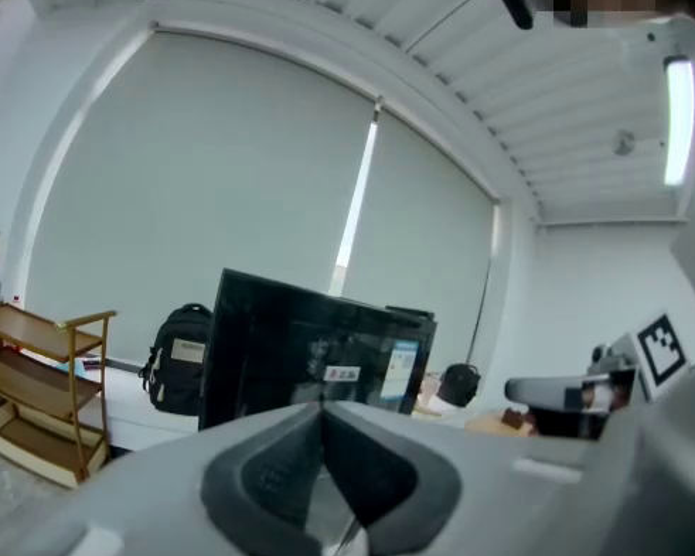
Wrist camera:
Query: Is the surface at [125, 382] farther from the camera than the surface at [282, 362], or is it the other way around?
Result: The surface at [125, 382] is farther.
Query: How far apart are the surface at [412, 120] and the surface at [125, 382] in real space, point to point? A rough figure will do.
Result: Roughly 2535 mm.
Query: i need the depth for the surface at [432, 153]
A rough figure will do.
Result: Estimated at 1693 mm.
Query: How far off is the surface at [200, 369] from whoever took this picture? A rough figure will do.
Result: 689 mm or so.
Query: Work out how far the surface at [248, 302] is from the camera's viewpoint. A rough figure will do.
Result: The surface at [248, 302] sits about 229 mm away.
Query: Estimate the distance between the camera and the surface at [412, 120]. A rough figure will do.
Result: Looks like 1530 mm.
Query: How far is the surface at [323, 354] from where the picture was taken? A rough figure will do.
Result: The depth is 284 mm.
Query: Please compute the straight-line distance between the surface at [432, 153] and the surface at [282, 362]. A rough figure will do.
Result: It's about 2027 mm.
